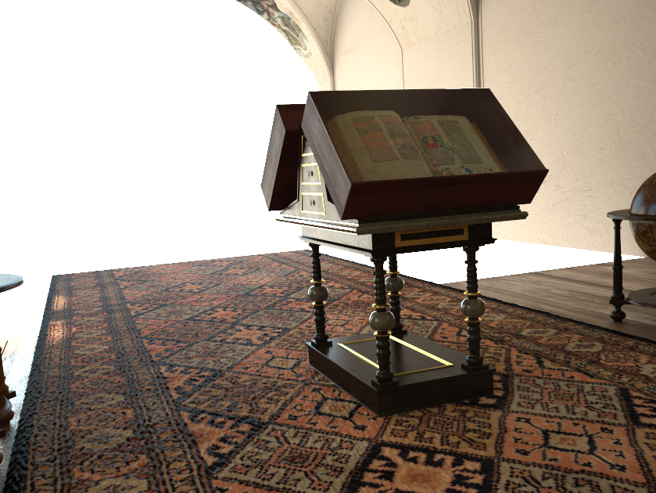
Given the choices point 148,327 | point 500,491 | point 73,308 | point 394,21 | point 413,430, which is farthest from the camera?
point 394,21

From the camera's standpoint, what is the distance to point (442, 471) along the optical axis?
3310mm

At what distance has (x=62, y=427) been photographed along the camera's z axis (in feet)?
14.1

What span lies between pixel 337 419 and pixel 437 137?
1.77 metres

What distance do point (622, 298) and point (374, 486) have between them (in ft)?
12.7

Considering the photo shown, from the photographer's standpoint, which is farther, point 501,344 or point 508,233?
point 508,233

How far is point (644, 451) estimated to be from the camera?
11.1 ft

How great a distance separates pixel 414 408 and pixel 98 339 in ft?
12.3

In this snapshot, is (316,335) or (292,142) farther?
(316,335)

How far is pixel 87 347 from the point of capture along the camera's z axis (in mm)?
6393

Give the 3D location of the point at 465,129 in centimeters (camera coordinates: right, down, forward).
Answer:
(83, -70, 417)

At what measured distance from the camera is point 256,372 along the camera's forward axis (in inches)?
206

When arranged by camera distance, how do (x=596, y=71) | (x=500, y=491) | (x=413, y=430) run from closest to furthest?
(x=500, y=491) < (x=413, y=430) < (x=596, y=71)

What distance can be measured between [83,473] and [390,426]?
1675 mm

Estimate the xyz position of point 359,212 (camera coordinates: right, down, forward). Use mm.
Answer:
(172, -186, 3806)

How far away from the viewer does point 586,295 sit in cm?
745

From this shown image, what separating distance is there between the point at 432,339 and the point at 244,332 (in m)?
1.85

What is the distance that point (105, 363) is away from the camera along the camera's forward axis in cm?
579

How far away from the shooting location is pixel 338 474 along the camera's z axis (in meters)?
3.37

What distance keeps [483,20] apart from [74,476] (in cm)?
1188

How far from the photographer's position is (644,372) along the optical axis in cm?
459

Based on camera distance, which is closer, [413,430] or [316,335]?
[413,430]

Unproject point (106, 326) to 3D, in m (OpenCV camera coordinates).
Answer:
(-2.33, 0.84, 7.31)
